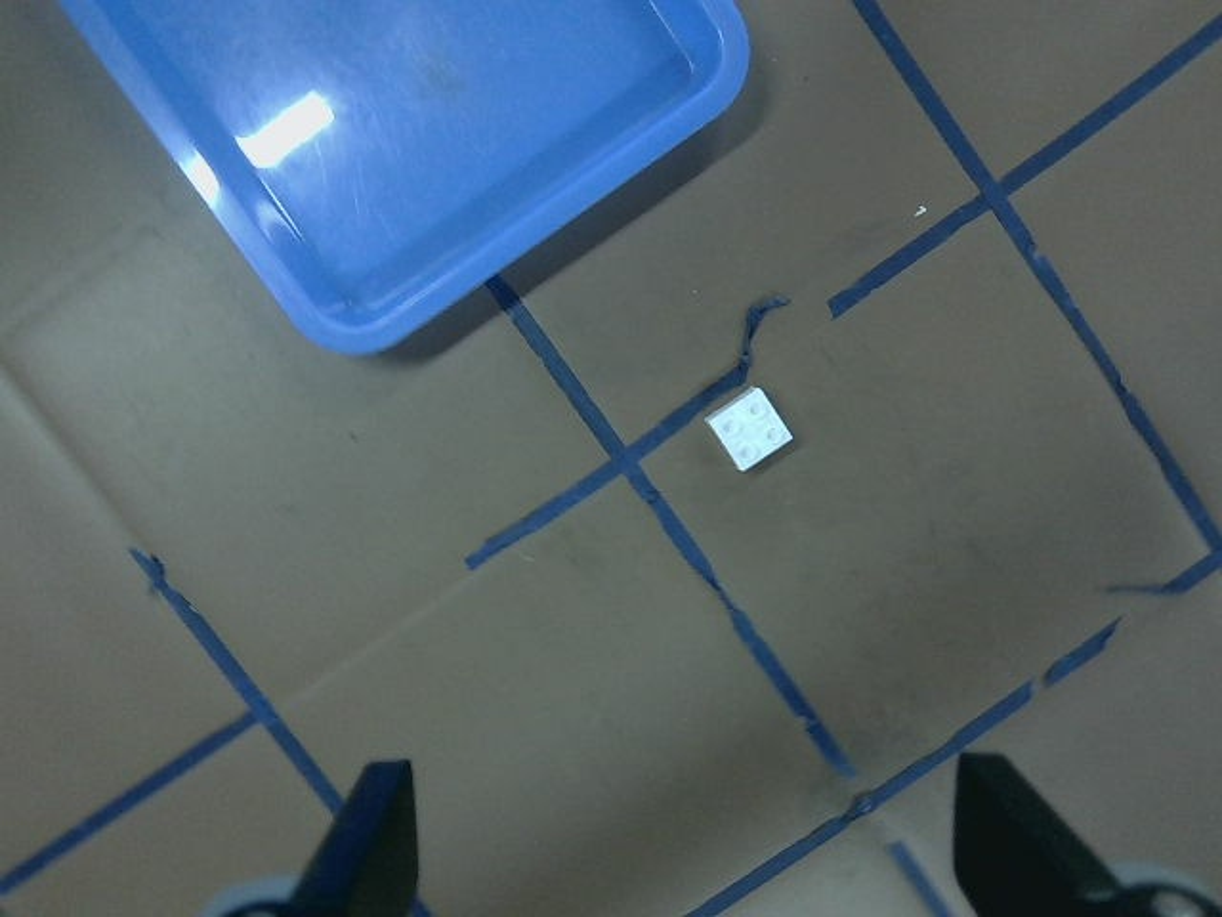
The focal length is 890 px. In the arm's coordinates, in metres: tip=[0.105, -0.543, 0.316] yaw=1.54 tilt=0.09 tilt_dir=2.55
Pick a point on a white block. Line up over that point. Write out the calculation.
White block: at (749, 425)
Going straight down, the gripper lands at: (612, 545)
Offset right in the picture ≈ 0.071 m
Offset up in the picture ≈ 0.063 m
Picture right, in the arm's axes = (cos(yaw), sin(yaw)) = (cos(1.54), sin(1.54)) = (0.031, 1.000)
Picture up, in the arm's axes = (-sin(yaw), cos(yaw)) = (-1.000, 0.031)
Move = offset right * picture right + offset up * picture up = 0.071 * (0.031, 1.000) + 0.063 * (-1.000, 0.031) = (-0.061, 0.073) m
Target = tip + move = (0.105, -0.543) + (-0.061, 0.073) = (0.044, -0.470) m
Length of the move = sqrt((-0.061)^2 + 0.073^2) = 0.095 m
Lined up before moving (within 0.02 m)? 0.095 >= 0.02, so no
